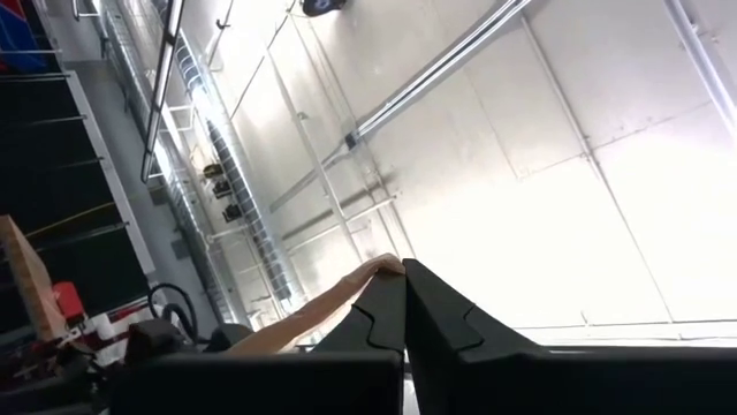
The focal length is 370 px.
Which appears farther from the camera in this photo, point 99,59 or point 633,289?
point 99,59

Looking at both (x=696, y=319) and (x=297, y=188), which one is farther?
(x=297, y=188)

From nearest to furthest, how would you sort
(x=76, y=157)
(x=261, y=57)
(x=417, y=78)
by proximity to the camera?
(x=417, y=78) < (x=261, y=57) < (x=76, y=157)

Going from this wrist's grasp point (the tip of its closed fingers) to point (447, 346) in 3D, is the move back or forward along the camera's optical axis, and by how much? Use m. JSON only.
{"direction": "back", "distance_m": 0.046}

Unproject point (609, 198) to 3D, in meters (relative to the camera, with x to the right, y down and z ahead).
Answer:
(1.154, -0.058, 1.789)

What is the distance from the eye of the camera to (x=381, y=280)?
88mm

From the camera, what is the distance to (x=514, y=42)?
1895 mm

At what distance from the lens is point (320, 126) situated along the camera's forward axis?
3333mm

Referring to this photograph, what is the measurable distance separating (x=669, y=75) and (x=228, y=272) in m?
5.263

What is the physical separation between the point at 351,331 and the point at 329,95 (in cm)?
321.0

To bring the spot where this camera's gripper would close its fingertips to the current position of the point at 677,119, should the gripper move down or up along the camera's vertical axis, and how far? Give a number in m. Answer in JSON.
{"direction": "up", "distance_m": 0.394}

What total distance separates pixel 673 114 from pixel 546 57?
59.7 centimetres

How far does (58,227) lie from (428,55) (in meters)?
4.324

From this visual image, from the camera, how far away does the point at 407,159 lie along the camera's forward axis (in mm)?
2705

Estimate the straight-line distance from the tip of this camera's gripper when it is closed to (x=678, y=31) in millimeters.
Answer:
1876

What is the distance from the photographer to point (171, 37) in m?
3.304

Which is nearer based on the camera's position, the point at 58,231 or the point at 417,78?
the point at 417,78

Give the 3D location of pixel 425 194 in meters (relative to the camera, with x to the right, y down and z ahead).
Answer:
(0.390, -0.119, 2.674)

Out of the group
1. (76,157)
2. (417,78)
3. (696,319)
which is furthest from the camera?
(76,157)

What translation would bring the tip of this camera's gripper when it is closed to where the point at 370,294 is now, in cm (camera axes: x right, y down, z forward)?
(-1.0, -0.1, -2.9)

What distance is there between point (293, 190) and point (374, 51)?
6.196 ft

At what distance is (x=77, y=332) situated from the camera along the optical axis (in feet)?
7.390

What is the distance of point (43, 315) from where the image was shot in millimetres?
2173

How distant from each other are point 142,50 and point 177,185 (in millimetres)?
1765

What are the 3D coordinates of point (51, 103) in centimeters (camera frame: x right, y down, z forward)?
(-373.5, -125.7, 431.3)

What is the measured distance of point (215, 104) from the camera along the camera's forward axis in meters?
4.407

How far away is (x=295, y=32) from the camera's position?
3185mm
